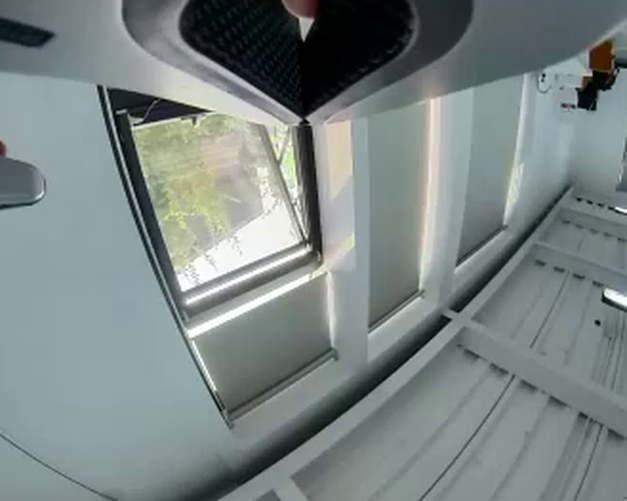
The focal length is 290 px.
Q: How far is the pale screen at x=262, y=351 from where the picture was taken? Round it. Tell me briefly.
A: 4 ft, roughly.
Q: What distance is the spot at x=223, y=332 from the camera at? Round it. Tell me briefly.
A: About 4 ft.
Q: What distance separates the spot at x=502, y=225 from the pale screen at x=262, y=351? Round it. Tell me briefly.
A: It's about 10 ft.
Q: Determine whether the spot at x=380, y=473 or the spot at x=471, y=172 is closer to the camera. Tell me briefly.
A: The spot at x=380, y=473, it seems.
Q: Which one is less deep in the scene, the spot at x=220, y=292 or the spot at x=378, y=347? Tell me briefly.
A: The closer one is the spot at x=220, y=292.
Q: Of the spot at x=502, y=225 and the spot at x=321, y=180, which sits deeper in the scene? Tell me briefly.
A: The spot at x=502, y=225, it's more distant.
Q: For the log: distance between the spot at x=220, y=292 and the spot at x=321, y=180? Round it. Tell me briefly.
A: Straight line: 2 ft.
